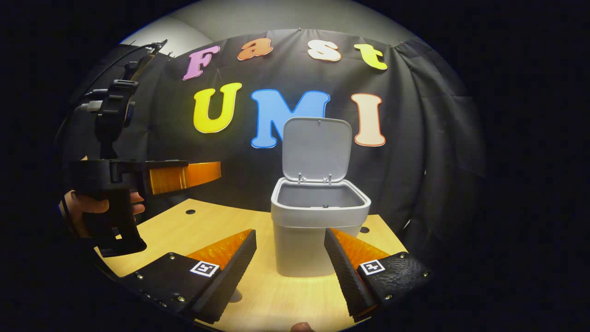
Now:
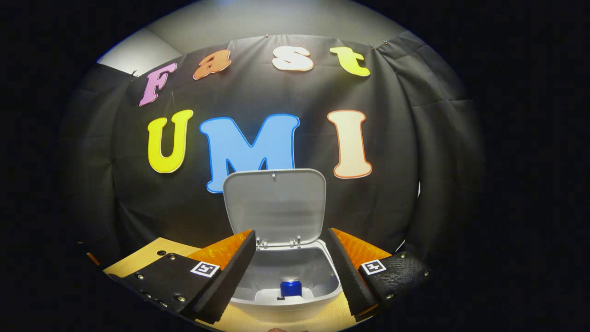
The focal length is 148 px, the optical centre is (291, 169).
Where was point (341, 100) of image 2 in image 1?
[362, 86]
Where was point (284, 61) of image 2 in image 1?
[317, 52]
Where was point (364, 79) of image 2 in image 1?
[382, 72]
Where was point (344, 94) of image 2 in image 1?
[365, 81]
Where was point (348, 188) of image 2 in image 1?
[365, 155]
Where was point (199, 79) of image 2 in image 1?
[244, 60]
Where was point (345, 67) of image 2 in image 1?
[367, 61]
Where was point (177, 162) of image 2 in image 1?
[224, 123]
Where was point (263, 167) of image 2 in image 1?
hidden
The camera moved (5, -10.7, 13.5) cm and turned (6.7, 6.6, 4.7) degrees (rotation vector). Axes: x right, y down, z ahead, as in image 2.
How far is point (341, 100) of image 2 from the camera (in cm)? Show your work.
In image 1: (362, 86)
Lens distortion: too large to triangulate
Depth by eye ~ 50.0 cm
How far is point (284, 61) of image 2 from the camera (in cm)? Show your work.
In image 1: (317, 52)
Lens distortion: too large to triangulate
Depth by eye ~ 48.5 cm
